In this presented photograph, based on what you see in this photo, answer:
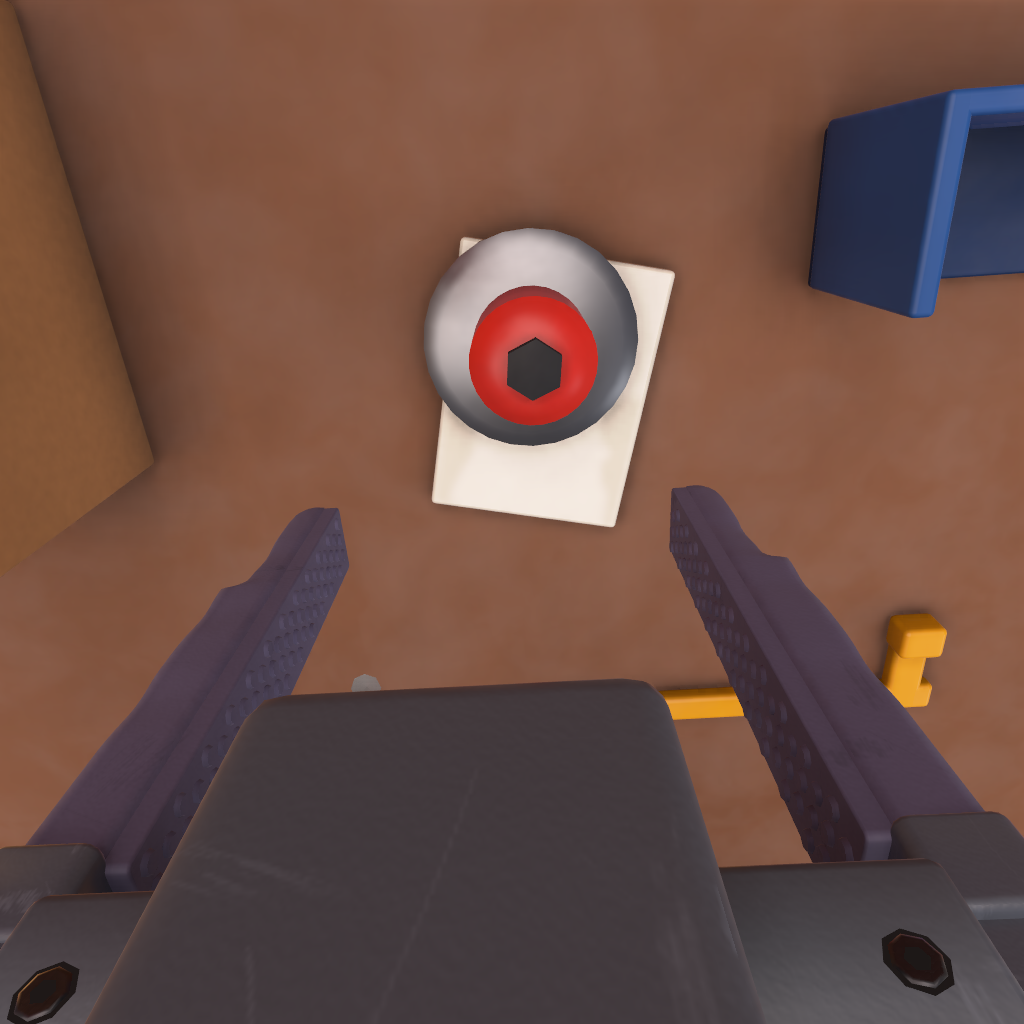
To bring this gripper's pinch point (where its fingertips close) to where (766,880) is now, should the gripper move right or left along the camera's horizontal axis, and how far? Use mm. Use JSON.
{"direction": "right", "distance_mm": 23}

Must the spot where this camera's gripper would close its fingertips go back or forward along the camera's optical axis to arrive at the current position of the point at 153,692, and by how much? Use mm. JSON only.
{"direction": "back", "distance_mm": 65}

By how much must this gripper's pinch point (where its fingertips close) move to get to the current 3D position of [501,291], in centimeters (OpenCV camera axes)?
(-0.3, -9.2, 10.2)

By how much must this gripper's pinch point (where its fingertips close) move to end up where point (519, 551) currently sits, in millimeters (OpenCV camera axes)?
(5, 16, 174)

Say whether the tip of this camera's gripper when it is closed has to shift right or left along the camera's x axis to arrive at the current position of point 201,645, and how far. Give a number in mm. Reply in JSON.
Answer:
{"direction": "left", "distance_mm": 51}

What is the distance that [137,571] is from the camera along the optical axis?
34.7 centimetres

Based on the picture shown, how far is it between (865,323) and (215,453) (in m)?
0.301

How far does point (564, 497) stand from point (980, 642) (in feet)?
0.809

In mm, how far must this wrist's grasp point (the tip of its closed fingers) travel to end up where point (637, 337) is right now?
147

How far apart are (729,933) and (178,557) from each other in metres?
0.360

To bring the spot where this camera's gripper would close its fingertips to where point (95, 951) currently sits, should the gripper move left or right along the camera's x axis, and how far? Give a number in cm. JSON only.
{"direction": "left", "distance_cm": 3.3}

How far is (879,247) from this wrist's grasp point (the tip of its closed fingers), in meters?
0.166

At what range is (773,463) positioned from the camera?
1.060ft

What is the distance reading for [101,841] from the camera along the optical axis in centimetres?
7.8

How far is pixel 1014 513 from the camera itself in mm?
334

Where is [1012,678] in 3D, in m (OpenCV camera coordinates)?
(0.280, 0.093, 0.377)

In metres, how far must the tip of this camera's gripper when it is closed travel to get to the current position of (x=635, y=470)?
0.169

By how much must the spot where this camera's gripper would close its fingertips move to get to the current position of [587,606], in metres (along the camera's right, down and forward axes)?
(0.041, 0.046, 0.188)

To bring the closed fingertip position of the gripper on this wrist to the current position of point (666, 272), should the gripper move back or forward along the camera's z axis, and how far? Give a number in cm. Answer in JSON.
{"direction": "forward", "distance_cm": 11.1}

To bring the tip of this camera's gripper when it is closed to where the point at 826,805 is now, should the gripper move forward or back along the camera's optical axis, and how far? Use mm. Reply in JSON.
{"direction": "back", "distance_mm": 87}
